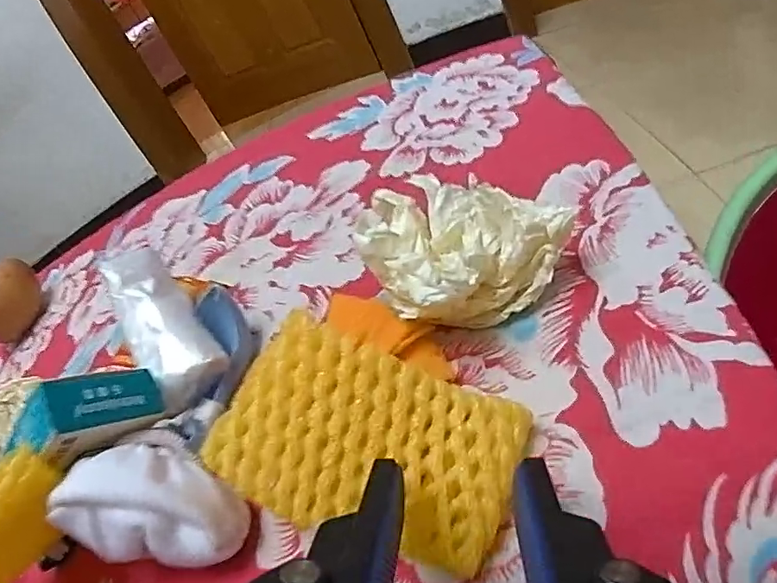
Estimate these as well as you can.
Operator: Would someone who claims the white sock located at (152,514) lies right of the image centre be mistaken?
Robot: yes
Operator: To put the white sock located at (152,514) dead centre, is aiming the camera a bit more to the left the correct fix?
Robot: yes
